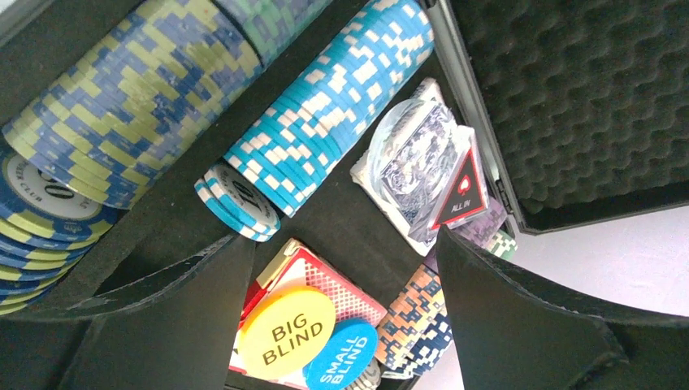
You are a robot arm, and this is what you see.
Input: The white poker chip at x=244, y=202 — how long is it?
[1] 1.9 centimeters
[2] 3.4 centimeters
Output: 2
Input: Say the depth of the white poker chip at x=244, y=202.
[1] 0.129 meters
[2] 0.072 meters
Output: 1
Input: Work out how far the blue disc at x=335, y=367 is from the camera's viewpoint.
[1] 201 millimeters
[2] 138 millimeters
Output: 1
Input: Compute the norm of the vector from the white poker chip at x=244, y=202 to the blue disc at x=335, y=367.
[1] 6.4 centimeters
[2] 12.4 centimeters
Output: 2
